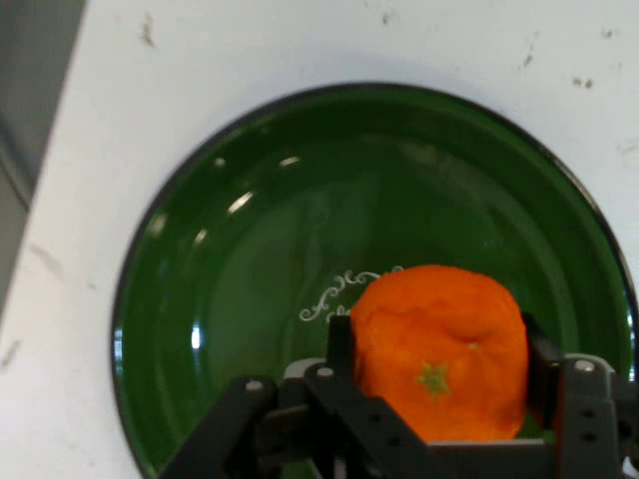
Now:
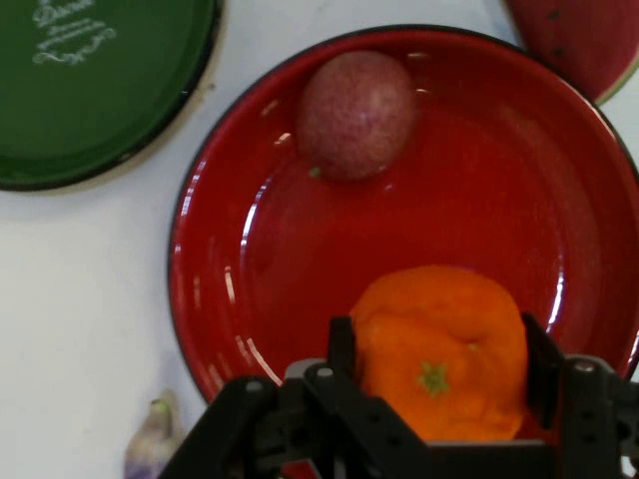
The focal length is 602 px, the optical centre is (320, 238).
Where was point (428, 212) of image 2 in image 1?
out of view
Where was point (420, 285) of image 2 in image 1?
moved
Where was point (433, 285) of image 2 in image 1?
moved
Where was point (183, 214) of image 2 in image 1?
out of view
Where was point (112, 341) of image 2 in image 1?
out of view
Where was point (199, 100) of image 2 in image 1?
hidden
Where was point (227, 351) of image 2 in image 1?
out of view
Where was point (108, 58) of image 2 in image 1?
hidden
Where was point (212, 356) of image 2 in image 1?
out of view
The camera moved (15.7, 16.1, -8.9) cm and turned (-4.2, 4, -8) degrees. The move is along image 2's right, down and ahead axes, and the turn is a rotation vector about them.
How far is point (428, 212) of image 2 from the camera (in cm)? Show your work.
In image 1: out of view, so can't triangulate
Depth by eye ≈ 34.0 cm
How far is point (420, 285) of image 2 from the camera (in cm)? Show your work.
In image 1: it moved, so can't triangulate
Depth by eye ≈ 17.5 cm
